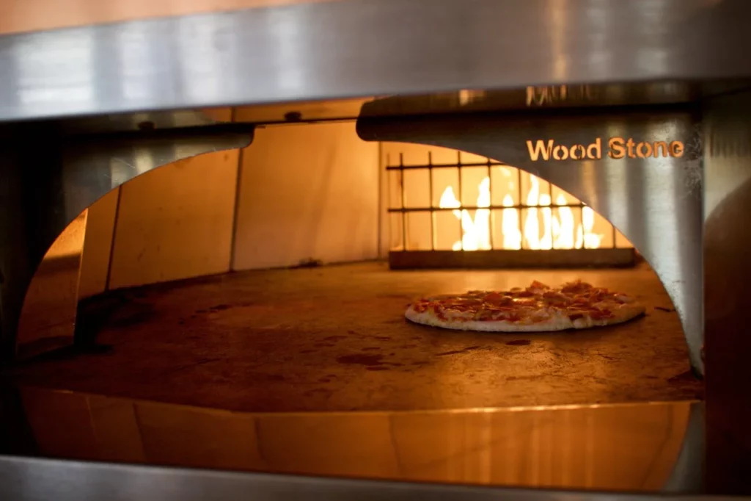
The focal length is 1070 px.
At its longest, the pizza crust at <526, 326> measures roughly 0.27 m.
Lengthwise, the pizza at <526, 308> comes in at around 0.29 m.
